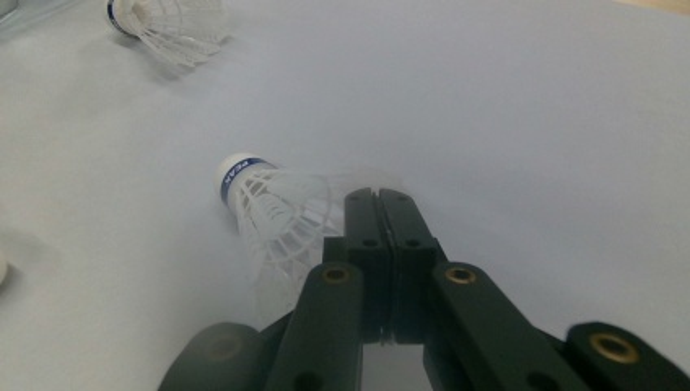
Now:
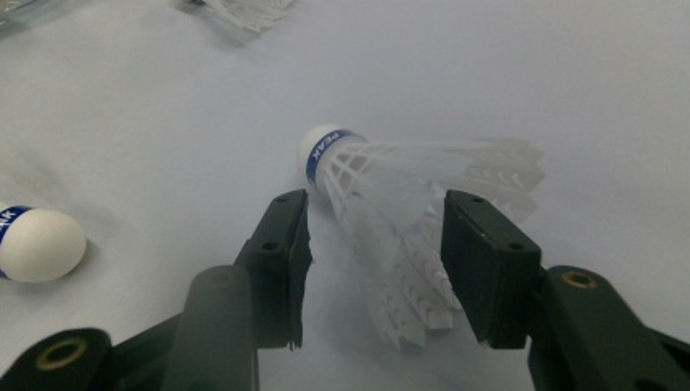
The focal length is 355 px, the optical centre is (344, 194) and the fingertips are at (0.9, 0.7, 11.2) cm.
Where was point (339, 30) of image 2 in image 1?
[268, 65]
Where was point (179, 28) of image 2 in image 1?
[116, 61]
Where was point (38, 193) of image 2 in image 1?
out of view
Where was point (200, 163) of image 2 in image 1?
[129, 189]
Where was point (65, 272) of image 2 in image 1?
out of view
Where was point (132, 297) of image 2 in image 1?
[52, 317]
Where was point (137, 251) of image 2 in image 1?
[60, 273]
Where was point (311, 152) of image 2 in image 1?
[224, 178]
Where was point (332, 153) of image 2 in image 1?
[242, 179]
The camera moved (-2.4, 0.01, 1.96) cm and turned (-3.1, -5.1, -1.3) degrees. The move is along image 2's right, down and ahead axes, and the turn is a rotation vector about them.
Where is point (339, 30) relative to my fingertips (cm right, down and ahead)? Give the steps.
Match in image 1: (268, 65)
Lens distortion: small
Without the rotation = (268, 65) rotated by (3.1, 5.1, 1.3) degrees = (302, 44)
Shift in x = 302 - 339 = -37 px
Pixels from centre = 302 - 344 = -42 px
Depth = (focal length * move right - pixels from centre * move ahead) / shift = (355 * (-2.4) - (-42) * 1.96) / (-37) = (-852 - (-82.32)) / (-37) = -769.68 / (-37) = 20.8 cm
Right of the camera = (x - centre x) * depth / focal length = (339 - 344) * 20.8 / 355 = -0.3 cm
Down from the camera = (y - centre y) * depth / focal length = (30 - 194) * 20.8 / 355 = -9.6 cm
Offset = (right, down, depth) - fingertips = (-0.3, -9.6, 20.8) - (0.9, 0.7, 11.2) = (-1.2, -10.3, 9.6) cm
Between the fingers? no
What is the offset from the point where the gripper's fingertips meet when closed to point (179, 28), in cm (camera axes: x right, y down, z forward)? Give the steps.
Match in image 1: (116, 61)
Lens distortion: small
Without the rotation = (116, 61) rotated by (3.1, 5.1, 1.3) degrees = (157, 41)
Shift in x = 157 - 179 = -22 px
Pixels from centre = 157 - 344 = -187 px
Depth = (focal length * move right - pixels from centre * move ahead) / shift = (355 * (-2.4) - (-187) * 1.96) / (-22) = (-852 - (-366.52)) / (-22) = -485.48 / (-22) = 22.1 cm
Right of the camera = (x - centre x) * depth / focal length = (179 - 344) * 22.1 / 355 = -10.3 cm
Down from the camera = (y - centre y) * depth / focal length = (28 - 194) * 22.1 / 355 = -10.3 cm
Offset = (right, down, depth) - fingertips = (-10.3, -10.3, 22.1) - (0.9, 0.7, 11.2) = (-11.2, -11.0, 10.9) cm
Between the fingers? no
